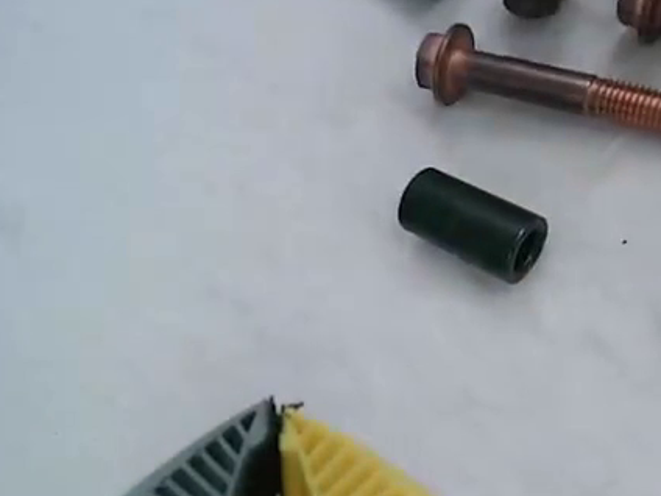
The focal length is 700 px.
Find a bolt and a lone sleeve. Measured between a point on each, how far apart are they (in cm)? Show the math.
Bolt: pixel (565, 85), depth: about 17.8 cm
Lone sleeve: pixel (473, 225), depth: about 17.7 cm
Difference in the image plane: about 4.2 cm
Depth difference = 17.8 - 17.7 = 0.1 cm
Straight-line distance = sqrt(difference in the image plane^2 + depth difference^2) = sqrt(4.2^2 + 0.1^2) = 4.2 cm
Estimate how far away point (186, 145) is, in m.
0.272
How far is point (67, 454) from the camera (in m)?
0.293
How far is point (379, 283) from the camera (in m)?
0.208
